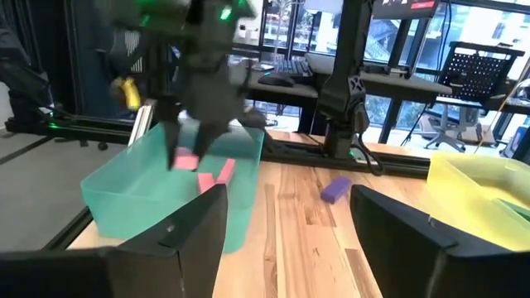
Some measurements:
(1) The arm sets a ruler down so it separates the purple-blue block near x=335, y=189 from the pink block near x=225, y=175. Which side of the ruler is the purple-blue block near x=335, y=189 on in the image, right or left?
Solution: Right.
(2) If the purple-blue block near x=335, y=189 tows the pink block near x=225, y=175 behind it, which way is the pair heading in the image, right or left?
Solution: Right.
